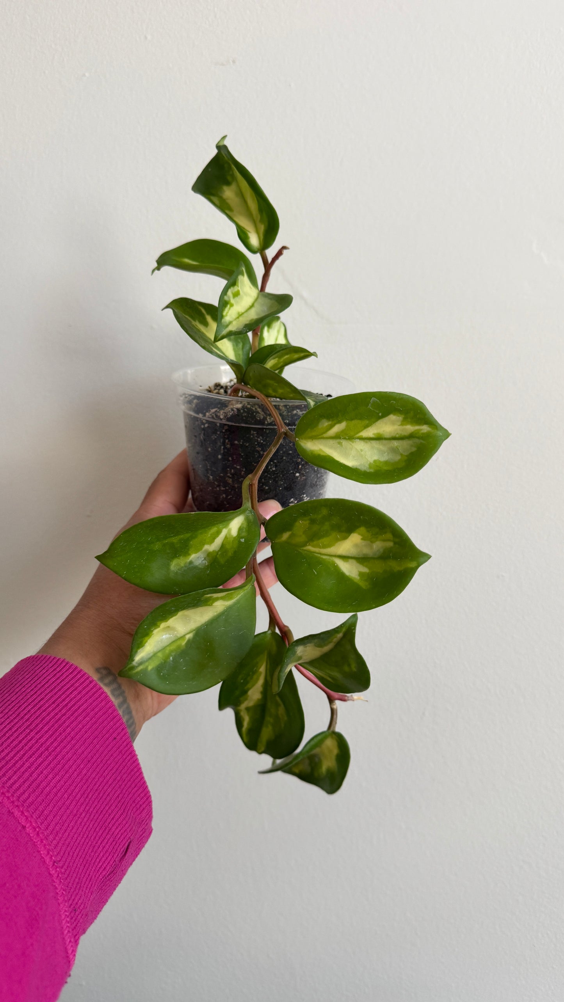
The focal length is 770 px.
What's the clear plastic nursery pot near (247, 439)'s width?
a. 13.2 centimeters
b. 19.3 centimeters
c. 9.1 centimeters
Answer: c.
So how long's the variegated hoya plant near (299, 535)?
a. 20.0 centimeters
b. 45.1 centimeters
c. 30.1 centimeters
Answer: c.
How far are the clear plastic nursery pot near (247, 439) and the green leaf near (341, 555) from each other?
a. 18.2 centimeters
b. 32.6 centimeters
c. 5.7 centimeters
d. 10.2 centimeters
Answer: d.
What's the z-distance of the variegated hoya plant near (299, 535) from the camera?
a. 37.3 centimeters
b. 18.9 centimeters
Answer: a.
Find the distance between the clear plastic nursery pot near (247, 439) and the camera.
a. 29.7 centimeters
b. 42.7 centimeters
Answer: b.
